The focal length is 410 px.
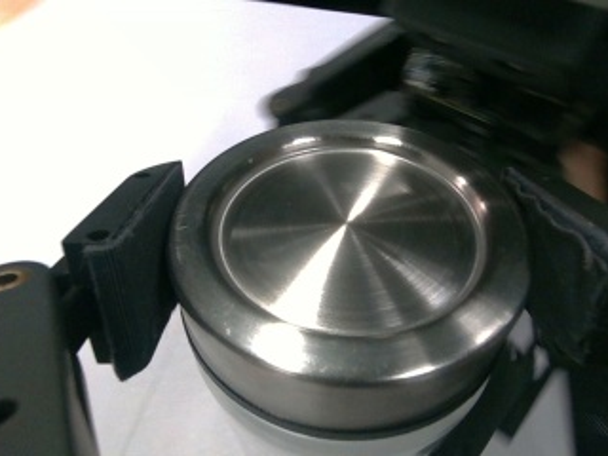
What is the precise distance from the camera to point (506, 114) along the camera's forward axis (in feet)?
0.360

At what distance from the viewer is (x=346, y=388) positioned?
0.066 meters

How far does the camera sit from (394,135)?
101mm

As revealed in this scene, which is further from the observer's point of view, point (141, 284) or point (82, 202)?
point (82, 202)

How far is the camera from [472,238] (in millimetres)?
84

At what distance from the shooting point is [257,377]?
0.070 m

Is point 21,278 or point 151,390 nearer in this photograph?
point 21,278

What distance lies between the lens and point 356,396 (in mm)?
66

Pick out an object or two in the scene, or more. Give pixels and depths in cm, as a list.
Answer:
- white container (331, 437): 7.3 cm

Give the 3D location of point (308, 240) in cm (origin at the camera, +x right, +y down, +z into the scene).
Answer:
(0.1, 0.3, 8.6)

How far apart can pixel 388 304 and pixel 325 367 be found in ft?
0.056

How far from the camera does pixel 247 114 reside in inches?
12.96

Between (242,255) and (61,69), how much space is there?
14.93 inches

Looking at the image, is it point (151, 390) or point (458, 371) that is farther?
point (151, 390)

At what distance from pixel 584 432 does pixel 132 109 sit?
363mm

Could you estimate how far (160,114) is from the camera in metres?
0.330

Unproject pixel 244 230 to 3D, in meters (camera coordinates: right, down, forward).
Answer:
(-0.013, 0.001, 0.088)

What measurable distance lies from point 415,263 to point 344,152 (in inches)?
1.32
